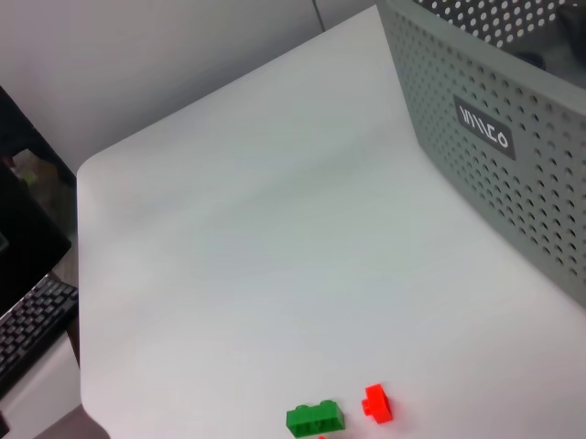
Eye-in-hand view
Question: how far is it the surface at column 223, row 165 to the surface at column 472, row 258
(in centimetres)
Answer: about 28.8 centimeters

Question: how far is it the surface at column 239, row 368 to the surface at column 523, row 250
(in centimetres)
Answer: about 20.0 centimeters

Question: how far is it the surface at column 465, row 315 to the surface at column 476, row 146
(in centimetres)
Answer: about 10.3 centimeters

